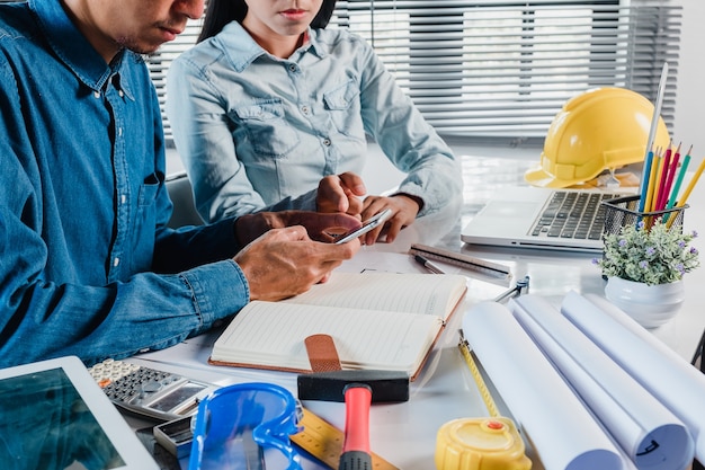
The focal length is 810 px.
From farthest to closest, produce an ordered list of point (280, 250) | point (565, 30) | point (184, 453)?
1. point (565, 30)
2. point (280, 250)
3. point (184, 453)

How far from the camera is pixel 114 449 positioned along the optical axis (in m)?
0.58

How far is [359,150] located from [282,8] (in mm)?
389

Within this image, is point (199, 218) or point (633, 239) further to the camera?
point (199, 218)

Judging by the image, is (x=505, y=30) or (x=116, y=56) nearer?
(x=116, y=56)

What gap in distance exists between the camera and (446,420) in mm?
769

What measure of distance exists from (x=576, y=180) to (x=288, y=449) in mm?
1280

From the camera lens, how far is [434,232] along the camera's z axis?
1.51m

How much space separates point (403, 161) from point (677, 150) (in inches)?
33.9

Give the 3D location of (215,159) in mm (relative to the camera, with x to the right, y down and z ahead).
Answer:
(-271, -149, 1595)

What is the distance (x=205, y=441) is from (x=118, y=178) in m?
0.64

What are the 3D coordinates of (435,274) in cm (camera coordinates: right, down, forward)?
(12, 6, 116)

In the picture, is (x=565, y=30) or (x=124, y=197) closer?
(x=124, y=197)

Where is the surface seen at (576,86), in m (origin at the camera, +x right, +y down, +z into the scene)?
(0.76, -0.51, 2.75)

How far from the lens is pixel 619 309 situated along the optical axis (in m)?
0.96

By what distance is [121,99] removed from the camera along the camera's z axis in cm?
121

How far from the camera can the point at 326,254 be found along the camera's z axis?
112cm

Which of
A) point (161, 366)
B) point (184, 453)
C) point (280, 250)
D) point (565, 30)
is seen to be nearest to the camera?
point (184, 453)

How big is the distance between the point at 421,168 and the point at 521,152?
995 mm

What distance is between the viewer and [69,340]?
904 millimetres

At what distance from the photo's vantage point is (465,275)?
1.21 meters

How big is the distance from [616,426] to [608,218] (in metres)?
0.61

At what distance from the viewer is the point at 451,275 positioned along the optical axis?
112 centimetres
